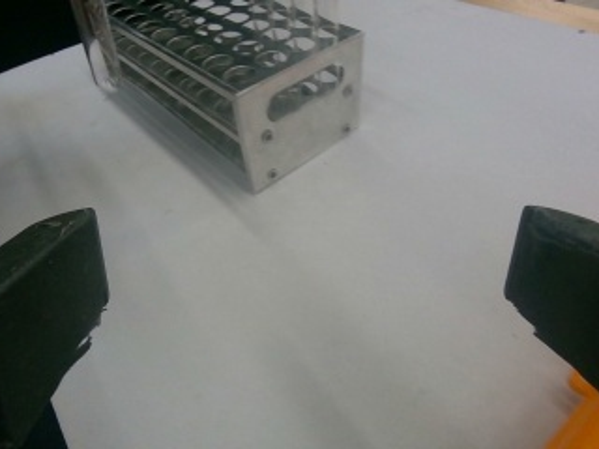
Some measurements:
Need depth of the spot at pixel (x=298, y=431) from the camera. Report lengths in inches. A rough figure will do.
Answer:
7 inches
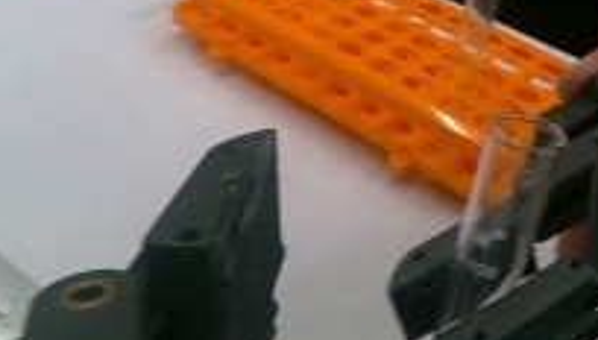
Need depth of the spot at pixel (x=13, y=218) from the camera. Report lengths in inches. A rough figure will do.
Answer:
12 inches
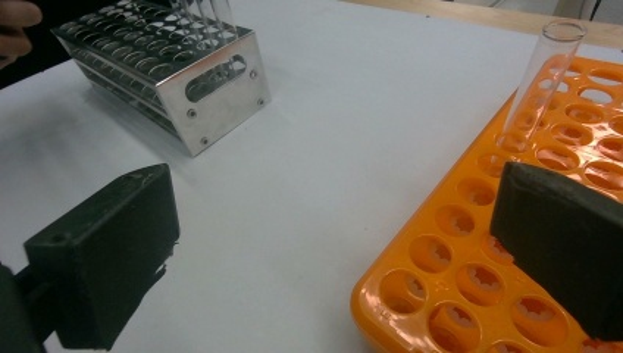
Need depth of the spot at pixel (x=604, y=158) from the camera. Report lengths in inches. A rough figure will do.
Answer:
6 inches
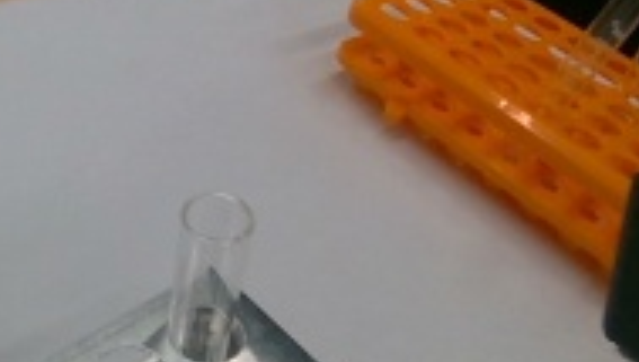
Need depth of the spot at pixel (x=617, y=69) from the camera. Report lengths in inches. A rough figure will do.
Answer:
17 inches
